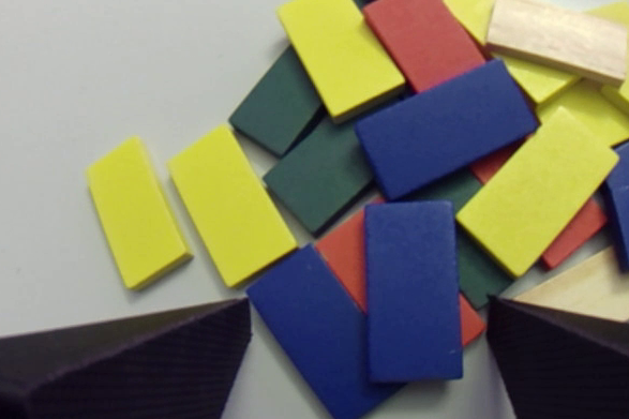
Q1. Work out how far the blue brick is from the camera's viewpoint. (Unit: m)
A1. 0.110

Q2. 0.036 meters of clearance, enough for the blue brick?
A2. Yes

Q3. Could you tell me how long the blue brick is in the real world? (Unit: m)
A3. 0.042

